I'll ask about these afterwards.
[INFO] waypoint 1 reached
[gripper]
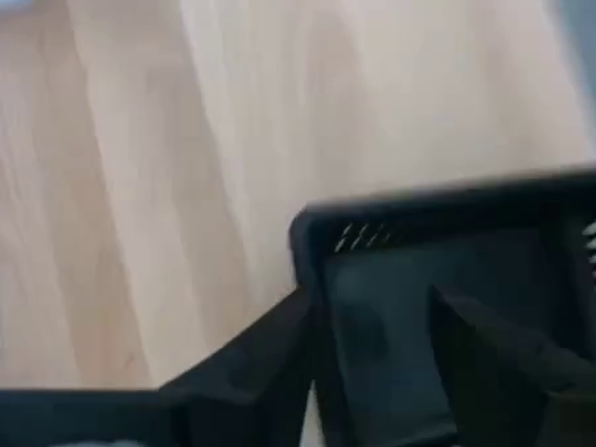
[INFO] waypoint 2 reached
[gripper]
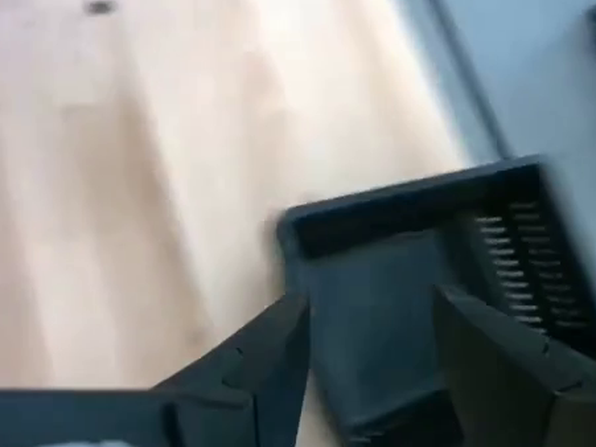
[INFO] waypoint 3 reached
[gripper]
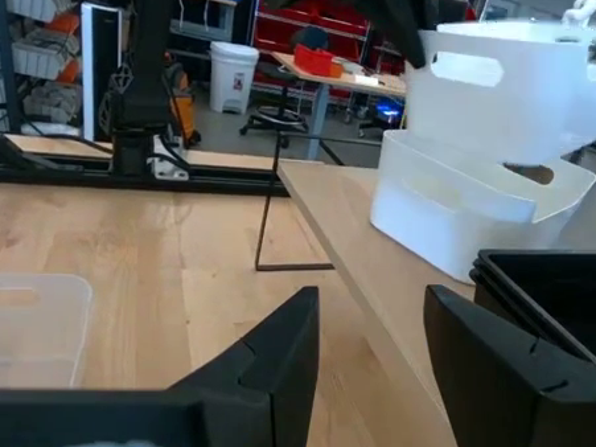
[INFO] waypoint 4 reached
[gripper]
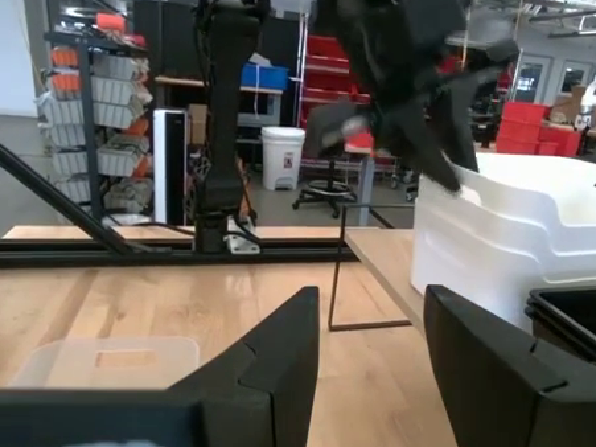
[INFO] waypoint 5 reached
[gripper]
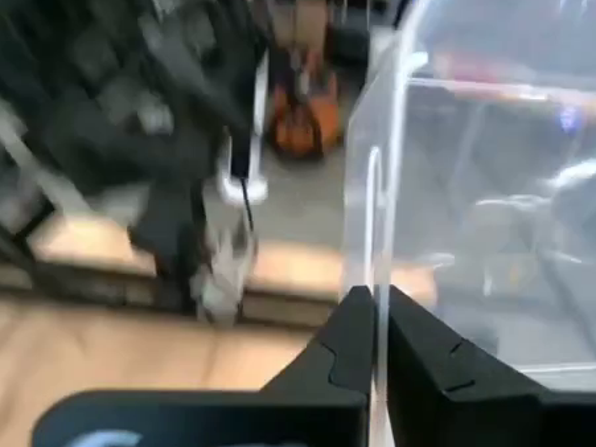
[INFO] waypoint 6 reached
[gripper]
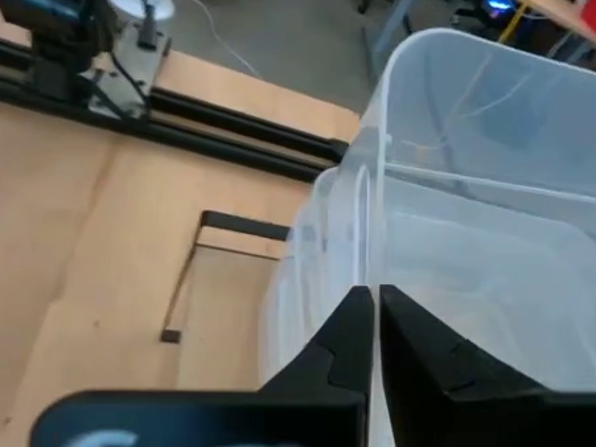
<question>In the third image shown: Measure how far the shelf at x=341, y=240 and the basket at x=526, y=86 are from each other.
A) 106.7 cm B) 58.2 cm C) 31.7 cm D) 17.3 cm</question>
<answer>D) 17.3 cm</answer>
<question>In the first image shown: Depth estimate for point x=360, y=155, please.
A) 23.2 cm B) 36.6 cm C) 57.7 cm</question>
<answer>B) 36.6 cm</answer>
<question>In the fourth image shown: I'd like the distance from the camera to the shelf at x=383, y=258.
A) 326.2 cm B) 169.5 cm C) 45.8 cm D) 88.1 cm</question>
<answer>C) 45.8 cm</answer>
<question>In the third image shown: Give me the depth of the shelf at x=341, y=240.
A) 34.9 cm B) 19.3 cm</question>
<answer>A) 34.9 cm</answer>
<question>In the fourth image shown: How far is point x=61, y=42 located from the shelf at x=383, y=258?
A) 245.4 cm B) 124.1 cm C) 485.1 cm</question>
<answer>A) 245.4 cm</answer>
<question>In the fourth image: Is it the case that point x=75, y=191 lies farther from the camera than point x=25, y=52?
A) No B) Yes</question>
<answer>A) No</answer>
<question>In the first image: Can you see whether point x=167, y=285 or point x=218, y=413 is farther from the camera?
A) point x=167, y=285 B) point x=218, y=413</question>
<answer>A) point x=167, y=285</answer>
